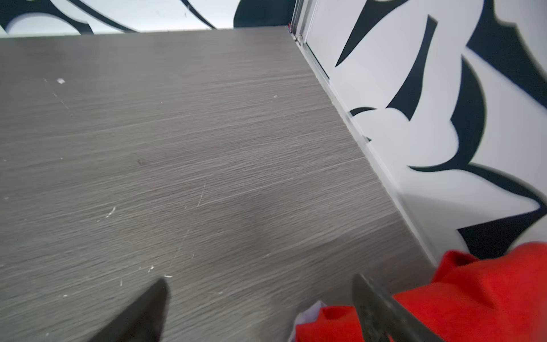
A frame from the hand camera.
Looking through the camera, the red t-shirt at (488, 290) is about 12.0 centimeters away.
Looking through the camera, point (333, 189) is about 24.8 centimeters away.
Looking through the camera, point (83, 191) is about 20.8 centimeters away.
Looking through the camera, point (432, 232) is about 25.7 centimeters away.
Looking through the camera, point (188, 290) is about 17.8 centimeters away.
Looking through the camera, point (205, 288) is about 18.0 centimeters away.
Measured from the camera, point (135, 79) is 29.3 centimeters away.
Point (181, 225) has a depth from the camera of 20.3 centimeters.
